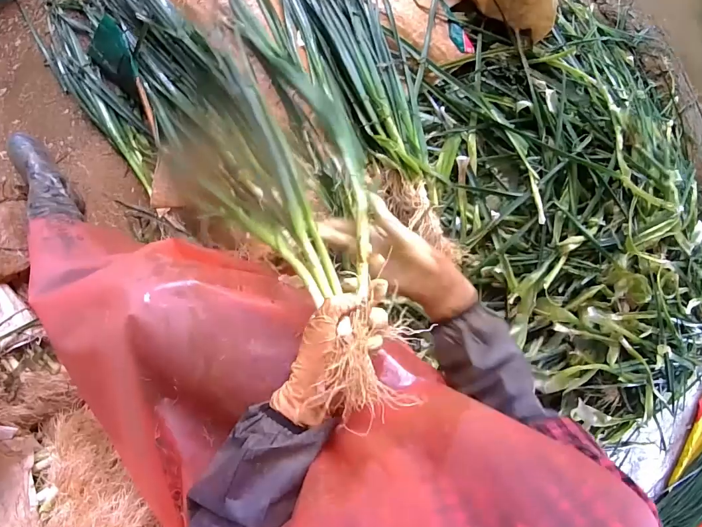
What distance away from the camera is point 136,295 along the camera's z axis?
0.350 m

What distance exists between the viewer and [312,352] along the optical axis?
1.220 feet

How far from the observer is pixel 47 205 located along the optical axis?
0.527 m

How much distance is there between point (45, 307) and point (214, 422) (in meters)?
0.239

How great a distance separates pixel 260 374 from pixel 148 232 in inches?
18.95

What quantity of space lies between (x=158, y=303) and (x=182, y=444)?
0.526 ft

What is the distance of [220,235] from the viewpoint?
0.676 meters

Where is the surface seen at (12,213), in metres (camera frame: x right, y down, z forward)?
(-0.650, -0.122, 0.590)

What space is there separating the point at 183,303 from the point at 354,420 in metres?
0.197

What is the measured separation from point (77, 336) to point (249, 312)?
0.627 ft

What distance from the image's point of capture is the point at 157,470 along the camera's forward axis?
37.6cm

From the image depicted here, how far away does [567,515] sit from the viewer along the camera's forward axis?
0.630 ft

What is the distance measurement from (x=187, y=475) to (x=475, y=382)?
0.330 metres

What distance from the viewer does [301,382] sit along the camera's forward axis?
369 millimetres

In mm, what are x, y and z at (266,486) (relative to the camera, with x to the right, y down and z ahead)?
(-70, 200, 322)

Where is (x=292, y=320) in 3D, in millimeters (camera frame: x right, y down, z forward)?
(-62, 61, 431)

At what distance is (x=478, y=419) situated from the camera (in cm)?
30.7

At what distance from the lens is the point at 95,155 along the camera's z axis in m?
0.691
